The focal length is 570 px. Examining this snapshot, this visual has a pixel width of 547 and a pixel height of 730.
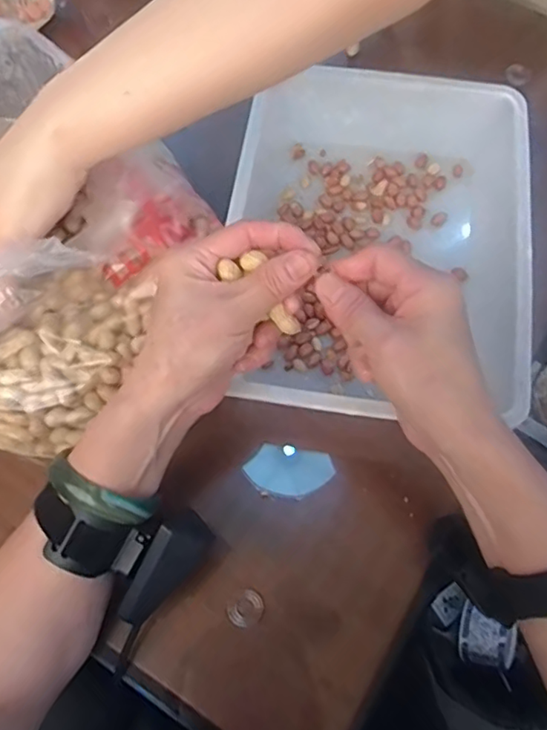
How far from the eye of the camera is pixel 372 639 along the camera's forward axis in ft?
1.258

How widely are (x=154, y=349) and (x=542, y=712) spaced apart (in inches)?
30.56

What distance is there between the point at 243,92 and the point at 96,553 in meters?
0.288

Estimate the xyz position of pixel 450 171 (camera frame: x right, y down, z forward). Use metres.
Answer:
(0.155, -0.168, 0.497)

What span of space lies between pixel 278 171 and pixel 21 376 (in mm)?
286

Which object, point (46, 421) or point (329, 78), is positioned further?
point (329, 78)

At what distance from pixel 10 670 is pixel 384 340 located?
27.3 cm

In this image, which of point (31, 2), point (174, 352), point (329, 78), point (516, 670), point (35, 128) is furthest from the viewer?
point (516, 670)

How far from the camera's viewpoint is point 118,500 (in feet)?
1.073

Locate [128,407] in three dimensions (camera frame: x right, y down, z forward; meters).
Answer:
(-0.079, 0.023, 0.312)

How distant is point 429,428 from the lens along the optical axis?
286 mm

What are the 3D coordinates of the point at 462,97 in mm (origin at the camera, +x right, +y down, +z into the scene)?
(154, -217, 463)

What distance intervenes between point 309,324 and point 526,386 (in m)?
0.164

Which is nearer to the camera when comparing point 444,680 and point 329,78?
point 329,78

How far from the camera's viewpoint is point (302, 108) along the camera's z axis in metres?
0.483

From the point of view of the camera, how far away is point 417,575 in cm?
38.9

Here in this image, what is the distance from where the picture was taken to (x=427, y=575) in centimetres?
39.0

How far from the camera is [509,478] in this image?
11.15 inches

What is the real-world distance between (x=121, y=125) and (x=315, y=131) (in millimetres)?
214

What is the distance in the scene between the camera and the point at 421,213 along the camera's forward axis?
1.571 ft

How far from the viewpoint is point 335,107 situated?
483 millimetres

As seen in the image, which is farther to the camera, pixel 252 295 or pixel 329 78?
pixel 329 78

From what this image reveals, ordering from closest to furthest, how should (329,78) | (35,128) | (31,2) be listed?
(35,128)
(329,78)
(31,2)
